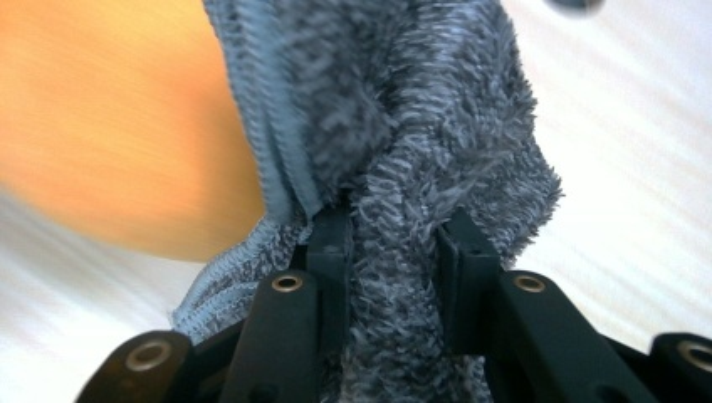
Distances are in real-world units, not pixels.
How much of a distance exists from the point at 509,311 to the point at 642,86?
8.94 inches

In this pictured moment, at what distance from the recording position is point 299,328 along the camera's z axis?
0.057 m

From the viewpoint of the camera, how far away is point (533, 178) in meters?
0.114

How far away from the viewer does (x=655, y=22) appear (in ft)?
0.745

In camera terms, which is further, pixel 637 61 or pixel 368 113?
pixel 637 61

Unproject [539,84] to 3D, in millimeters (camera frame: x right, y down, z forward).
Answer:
(105, -67, 207)

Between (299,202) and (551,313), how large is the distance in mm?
56

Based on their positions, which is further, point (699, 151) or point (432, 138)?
point (699, 151)

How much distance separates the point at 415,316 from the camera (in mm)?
79

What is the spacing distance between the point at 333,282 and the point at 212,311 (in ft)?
0.133

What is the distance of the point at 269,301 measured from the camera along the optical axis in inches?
2.48

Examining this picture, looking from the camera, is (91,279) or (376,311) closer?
(376,311)

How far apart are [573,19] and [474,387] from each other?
0.764 feet

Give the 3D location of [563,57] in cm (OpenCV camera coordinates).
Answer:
(12.2, -8.4, 21.3)

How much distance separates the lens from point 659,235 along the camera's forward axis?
194 millimetres

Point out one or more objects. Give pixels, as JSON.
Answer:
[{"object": "orange plush", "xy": [109, 126]}]

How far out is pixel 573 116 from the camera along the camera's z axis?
0.672 ft

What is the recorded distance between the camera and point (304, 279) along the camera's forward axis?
0.070 meters
